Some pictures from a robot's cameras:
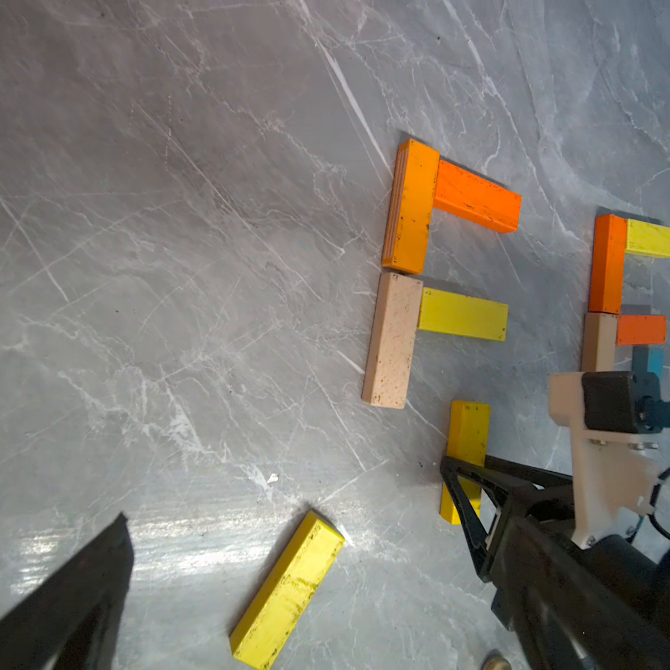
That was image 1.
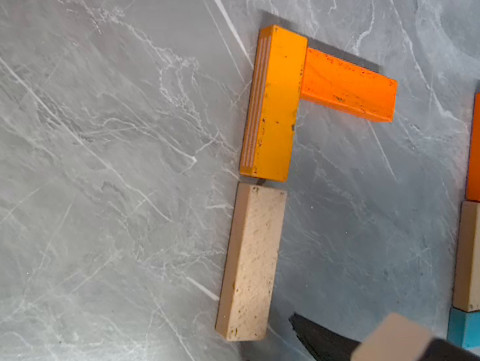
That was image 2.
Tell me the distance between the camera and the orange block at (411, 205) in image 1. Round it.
11 inches

